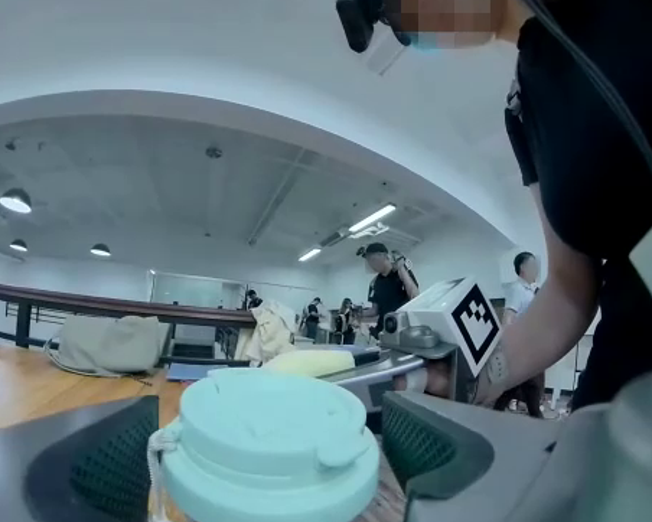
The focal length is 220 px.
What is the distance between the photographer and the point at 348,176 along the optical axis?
3650 mm

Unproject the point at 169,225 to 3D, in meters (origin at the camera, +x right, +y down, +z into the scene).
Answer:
(-3.802, -0.993, 4.532)

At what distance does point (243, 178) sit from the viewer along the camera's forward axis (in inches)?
140.49

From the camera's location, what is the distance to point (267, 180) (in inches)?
145.39

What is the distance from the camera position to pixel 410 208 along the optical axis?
4080 mm

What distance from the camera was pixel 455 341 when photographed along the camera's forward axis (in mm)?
161

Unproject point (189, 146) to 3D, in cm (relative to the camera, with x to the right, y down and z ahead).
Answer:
(-193.9, -179.8, 271.2)

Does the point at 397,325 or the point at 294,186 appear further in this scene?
the point at 294,186

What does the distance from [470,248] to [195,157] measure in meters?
4.880

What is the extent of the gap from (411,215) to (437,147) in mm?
2293

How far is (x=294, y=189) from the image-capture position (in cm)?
395.2

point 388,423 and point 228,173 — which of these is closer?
point 388,423

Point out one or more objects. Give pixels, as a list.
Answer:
- cup (264, 499)

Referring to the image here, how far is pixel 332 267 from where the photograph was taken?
626.0 centimetres

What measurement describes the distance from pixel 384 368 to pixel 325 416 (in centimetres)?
10.6

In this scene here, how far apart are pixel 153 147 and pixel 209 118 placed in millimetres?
2536

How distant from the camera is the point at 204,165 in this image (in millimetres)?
3130

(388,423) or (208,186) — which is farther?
(208,186)
